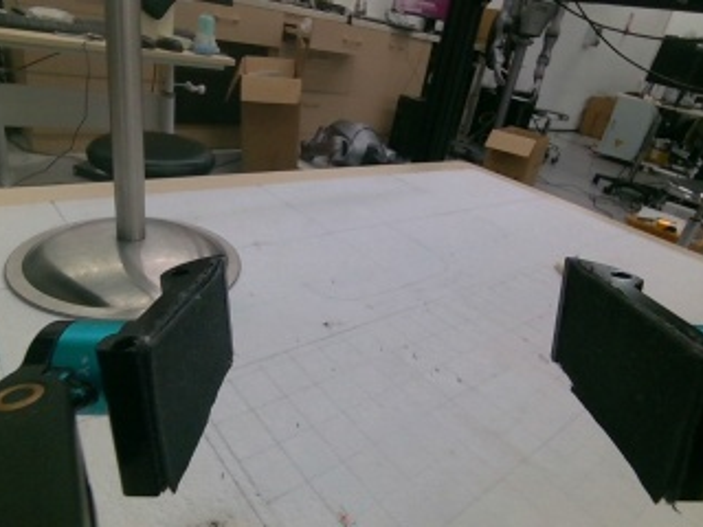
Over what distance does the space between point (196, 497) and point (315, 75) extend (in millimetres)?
2930

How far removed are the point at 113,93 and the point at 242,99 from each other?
204.4 cm

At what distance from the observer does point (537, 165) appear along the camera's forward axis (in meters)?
3.018

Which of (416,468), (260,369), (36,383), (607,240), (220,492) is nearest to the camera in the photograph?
(36,383)

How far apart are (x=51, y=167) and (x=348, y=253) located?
2.062 meters

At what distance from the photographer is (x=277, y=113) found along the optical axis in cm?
228.5

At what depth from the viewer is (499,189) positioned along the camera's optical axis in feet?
2.252

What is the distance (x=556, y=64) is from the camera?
4.625 m

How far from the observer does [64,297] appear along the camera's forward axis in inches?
11.03

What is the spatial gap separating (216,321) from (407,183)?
1.828 ft

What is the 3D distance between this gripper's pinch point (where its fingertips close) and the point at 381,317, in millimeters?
218

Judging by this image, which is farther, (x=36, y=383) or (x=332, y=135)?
(x=332, y=135)

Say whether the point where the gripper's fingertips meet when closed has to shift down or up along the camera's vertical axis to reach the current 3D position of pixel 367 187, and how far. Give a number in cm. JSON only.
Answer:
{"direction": "up", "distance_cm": 10.0}

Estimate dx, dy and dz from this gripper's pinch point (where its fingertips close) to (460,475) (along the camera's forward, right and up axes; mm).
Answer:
(107, 42, -91)

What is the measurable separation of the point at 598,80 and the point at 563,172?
1789 mm

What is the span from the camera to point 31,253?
0.311 meters

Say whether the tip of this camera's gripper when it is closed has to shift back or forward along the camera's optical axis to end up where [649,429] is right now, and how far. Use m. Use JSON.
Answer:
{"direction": "back", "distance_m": 0.040}

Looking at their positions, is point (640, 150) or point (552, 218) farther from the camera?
point (640, 150)

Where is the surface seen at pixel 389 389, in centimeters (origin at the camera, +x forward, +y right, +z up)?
(26.5, 2.1, -7.0)

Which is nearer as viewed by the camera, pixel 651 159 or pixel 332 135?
pixel 332 135

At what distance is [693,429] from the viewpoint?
0.065 meters

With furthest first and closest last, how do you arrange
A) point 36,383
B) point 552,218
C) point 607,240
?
point 552,218 → point 607,240 → point 36,383

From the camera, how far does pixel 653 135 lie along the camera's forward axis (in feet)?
11.681

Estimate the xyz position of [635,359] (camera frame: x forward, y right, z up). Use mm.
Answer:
(77, 46, -15)

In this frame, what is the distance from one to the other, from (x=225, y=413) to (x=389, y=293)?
168 millimetres

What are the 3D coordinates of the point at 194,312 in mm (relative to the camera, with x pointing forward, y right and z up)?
(79, -26, -8)

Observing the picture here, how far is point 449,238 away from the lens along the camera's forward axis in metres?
0.483
